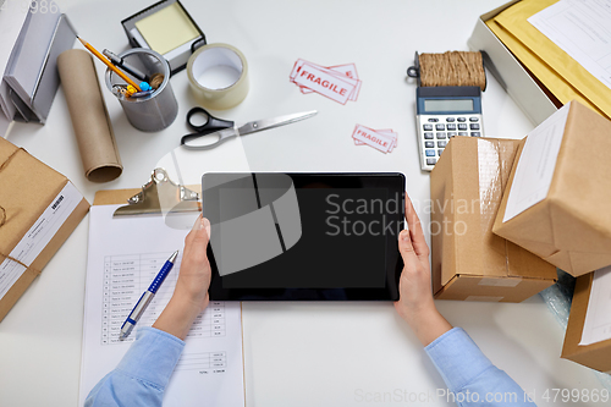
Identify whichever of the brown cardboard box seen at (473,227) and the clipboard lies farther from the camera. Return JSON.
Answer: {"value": "clipboard"}
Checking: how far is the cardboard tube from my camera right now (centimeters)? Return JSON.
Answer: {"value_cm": 73.3}
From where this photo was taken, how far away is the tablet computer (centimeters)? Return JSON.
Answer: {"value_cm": 69.0}
